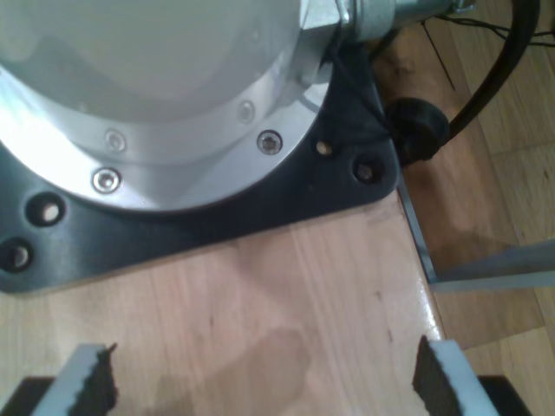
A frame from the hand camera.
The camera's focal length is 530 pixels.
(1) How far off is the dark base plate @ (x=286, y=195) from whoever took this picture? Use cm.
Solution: 17.4 centimetres.
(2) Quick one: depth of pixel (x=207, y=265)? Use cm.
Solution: 18.7 centimetres.
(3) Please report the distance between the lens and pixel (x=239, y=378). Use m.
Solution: 0.182 metres.
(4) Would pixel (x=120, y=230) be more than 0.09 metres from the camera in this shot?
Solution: Yes.
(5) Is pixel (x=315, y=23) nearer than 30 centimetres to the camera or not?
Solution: Yes.
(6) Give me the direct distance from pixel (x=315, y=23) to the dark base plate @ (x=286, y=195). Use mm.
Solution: 75 millimetres.
